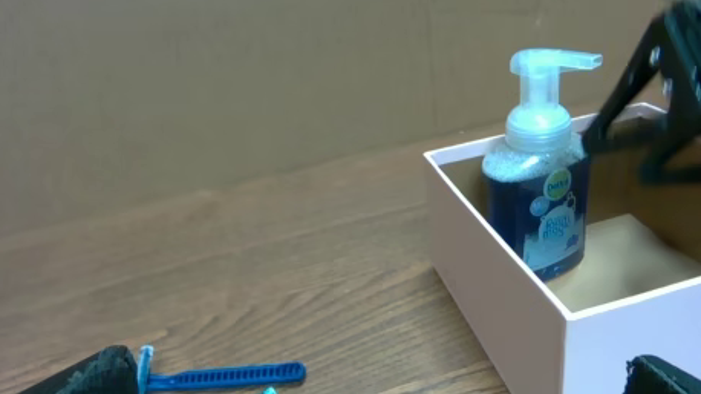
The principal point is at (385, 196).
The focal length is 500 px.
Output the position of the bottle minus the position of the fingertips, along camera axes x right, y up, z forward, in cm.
9.8, 5.5, 22.2

